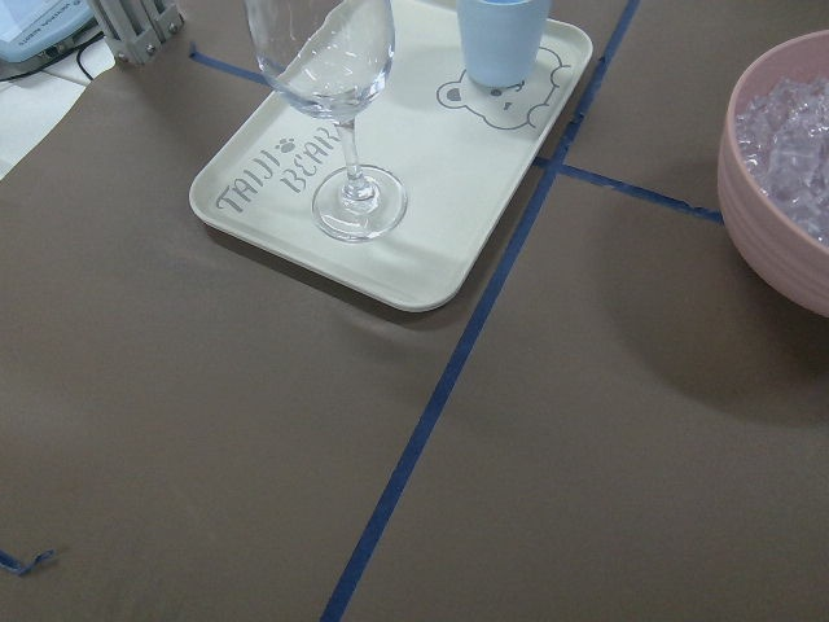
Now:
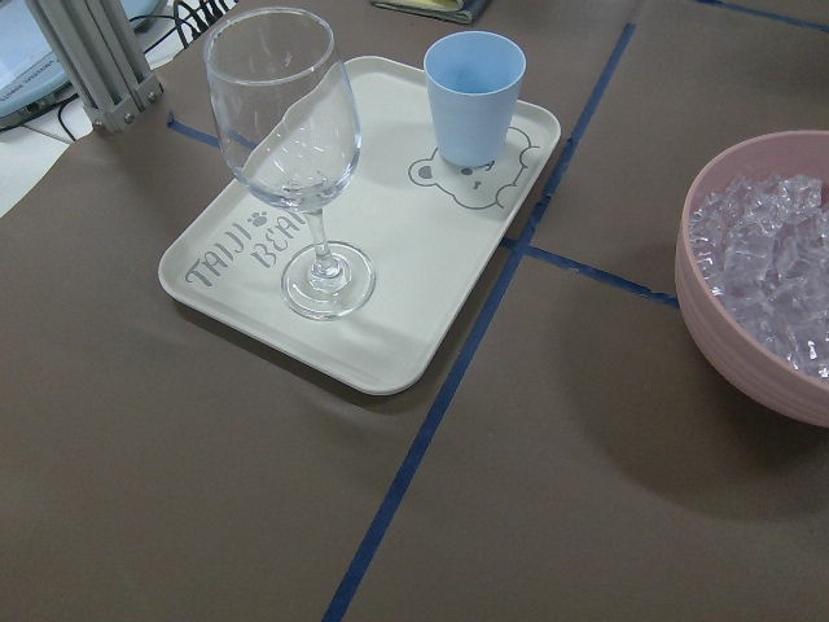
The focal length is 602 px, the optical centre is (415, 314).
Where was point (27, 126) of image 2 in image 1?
[47, 71]
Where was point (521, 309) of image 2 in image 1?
[556, 226]
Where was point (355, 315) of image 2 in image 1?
[387, 236]
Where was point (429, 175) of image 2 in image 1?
[458, 97]
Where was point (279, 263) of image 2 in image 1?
[309, 188]
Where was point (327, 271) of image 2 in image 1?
[358, 193]
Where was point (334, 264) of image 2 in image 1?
[366, 186]
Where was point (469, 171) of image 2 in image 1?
[499, 92]
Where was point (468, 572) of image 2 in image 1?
[510, 478]
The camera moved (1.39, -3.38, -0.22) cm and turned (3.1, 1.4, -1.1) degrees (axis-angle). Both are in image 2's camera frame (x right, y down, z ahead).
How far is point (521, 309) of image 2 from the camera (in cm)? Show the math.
In image 1: (556, 226)
Lens distortion: small
Corrected for the turn = (556, 226) rotated by (-3.1, -1.4, 1.1) degrees = (541, 262)
Parallax in y = 262 - 309 = -47 px
Pixels from centre = 262 - 314 = -52 px
Depth = (focal length * move down - pixels from centre * move ahead) / parallax = (602 * (-3.38) - (-52) * (-0.22)) / (-47) = (-2034.76 - 11.44) / (-47) = -2046.2 / (-47) = 43.5 cm
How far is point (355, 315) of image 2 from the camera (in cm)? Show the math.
In image 1: (387, 236)
Lens distortion: small
Corrected for the turn = (387, 236) rotated by (-3.1, -1.4, 1.1) degrees = (374, 268)
Parallax in y = 268 - 315 = -47 px
Pixels from centre = 268 - 314 = -46 px
Depth = (focal length * move down - pixels from centre * move ahead) / parallax = (602 * (-3.38) - (-46) * (-0.22)) / (-47) = (-2034.76 - 10.12) / (-47) = -2044.88 / (-47) = 43.5 cm
